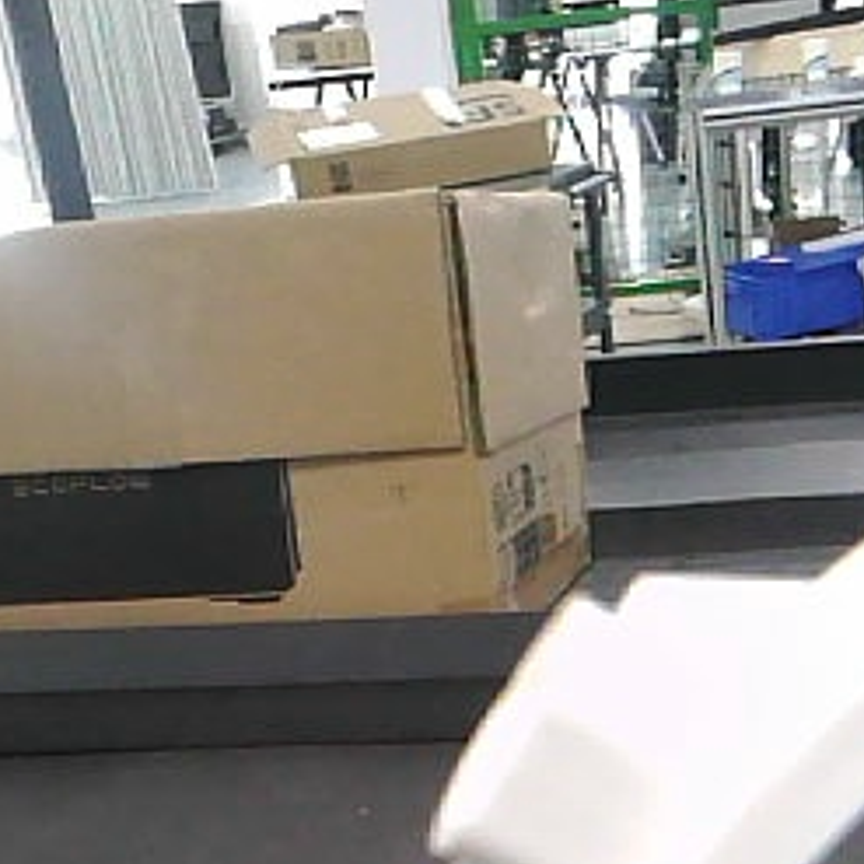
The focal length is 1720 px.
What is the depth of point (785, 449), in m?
1.638
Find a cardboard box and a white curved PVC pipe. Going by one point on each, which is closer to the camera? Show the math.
Cardboard box: at (274, 414), depth ≈ 92.1 cm
White curved PVC pipe: at (687, 739), depth ≈ 8.7 cm
Depths: 8.7 < 92.1
Closer to the camera: white curved PVC pipe
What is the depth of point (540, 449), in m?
1.037
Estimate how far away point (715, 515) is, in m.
1.229
